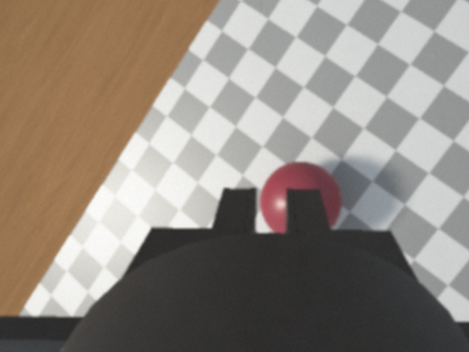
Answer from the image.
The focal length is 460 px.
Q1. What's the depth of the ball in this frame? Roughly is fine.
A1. 35 centimetres from the camera.

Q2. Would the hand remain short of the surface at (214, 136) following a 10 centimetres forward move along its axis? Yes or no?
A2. yes

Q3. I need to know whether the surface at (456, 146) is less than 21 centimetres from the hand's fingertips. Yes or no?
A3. no

